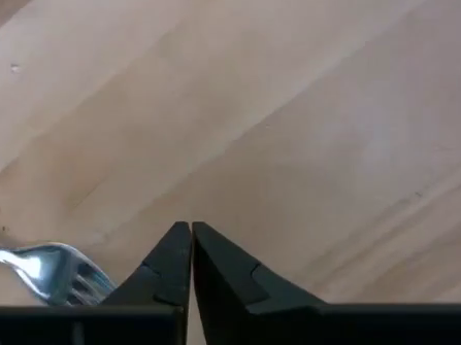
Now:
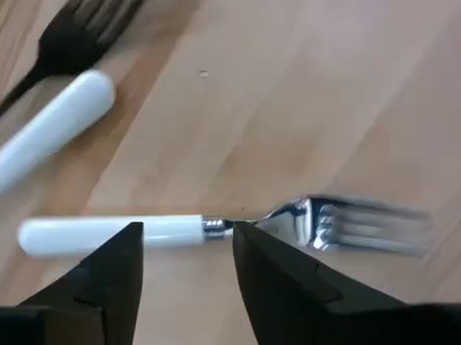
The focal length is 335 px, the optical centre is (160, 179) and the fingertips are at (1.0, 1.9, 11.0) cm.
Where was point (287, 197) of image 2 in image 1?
[51, 237]
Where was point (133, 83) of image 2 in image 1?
out of view
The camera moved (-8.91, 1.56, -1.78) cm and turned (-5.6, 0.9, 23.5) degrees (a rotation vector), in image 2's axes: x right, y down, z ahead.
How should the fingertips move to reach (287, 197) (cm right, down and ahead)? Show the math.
Same point in image 1: (51, 237)
Lens distortion: small
With the camera's turn undone = (51, 237) rotated by (5.6, -0.9, -23.5) degrees = (73, 244)
Shift in x = 73 - 287 = -214 px
Pixels from centre = 73 - 160 = -87 px
Depth = (focal length · move right - pixels from centre · move ahead) / shift = (335 · (-8.91) - (-87) · (-1.78)) / (-214) = (-2984.85 - 154.86) / (-214) = -3139.71 / (-214) = 14.7 cm
Right of the camera = (x - centre x) · depth / focal length = (287 - 160) · 14.7 / 335 = 5.6 cm
Down from the camera = (y - centre y) · depth / focal length = (197 - 179) · 14.7 / 335 = 0.8 cm
Offset = (right, down, depth) - fingertips = (5.6, 0.8, 14.7) - (1.0, 1.9, 11.0) = (4.6, -1.1, 3.7) cm
Between the fingers? no
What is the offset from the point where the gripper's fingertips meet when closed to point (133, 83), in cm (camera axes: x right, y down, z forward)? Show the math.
Same point in image 1: out of view, so can't triangulate
Estimated depth ≈ 14.1 cm
Right of the camera = (x - centre x) · depth / focal length = (133 - 160) · 14.1 / 335 = -1.1 cm
Down from the camera = (y - centre y) · depth / focal length = (83 - 179) · 14.1 / 335 = -4.0 cm
Offset = (right, down, depth) - fingertips = (-1.1, -4.0, 14.1) - (1.0, 1.9, 11.0) = (-2.1, -5.9, 3.1) cm
Between the fingers? no
